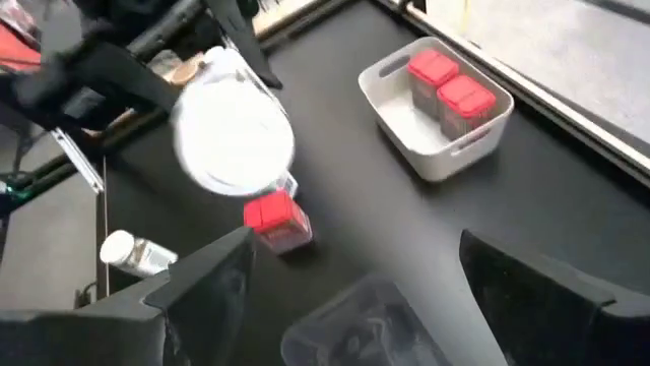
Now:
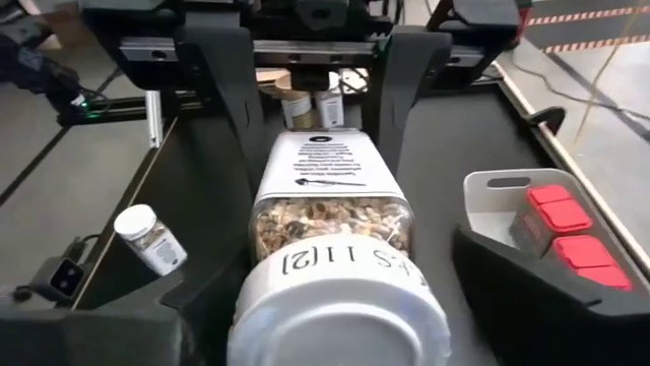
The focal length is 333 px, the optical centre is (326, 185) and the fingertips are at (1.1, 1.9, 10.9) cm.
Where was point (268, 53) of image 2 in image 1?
[142, 47]
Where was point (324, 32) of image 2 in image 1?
[158, 8]
